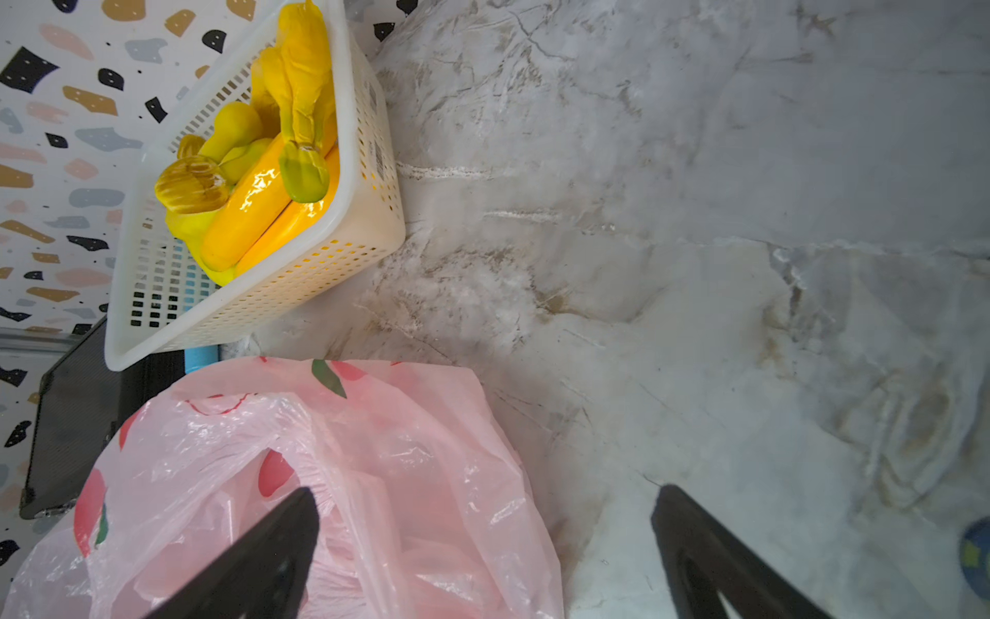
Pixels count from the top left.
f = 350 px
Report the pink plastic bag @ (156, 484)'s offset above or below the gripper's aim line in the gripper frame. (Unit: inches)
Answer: 3.8 in down
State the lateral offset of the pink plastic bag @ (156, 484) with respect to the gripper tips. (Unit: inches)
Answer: 8.0 in left
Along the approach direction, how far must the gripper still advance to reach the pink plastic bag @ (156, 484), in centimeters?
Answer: About 8.0 cm
